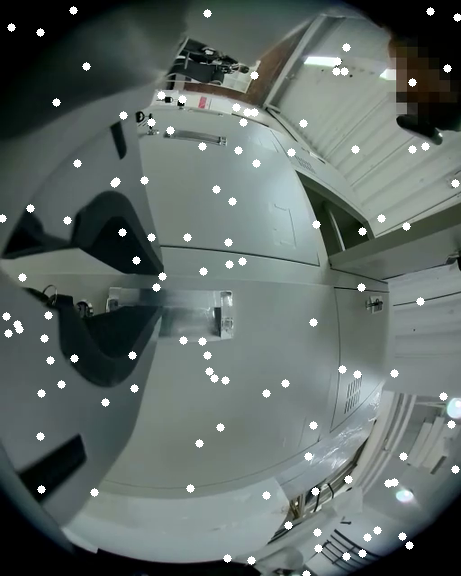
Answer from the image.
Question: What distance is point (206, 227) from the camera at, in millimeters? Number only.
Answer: 140

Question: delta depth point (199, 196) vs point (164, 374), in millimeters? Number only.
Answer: 45

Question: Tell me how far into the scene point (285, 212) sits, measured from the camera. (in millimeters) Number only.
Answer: 187

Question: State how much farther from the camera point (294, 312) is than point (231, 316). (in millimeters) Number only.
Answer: 22

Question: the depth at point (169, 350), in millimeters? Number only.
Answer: 106

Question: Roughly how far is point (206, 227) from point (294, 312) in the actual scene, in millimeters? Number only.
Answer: 140

